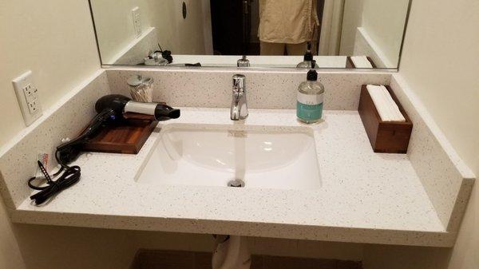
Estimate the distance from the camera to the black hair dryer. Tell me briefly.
About 1.43 m.
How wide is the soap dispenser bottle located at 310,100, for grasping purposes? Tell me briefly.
Somewhere near 0.07 m.
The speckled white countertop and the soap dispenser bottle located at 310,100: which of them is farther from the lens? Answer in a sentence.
The soap dispenser bottle, it's more distant.
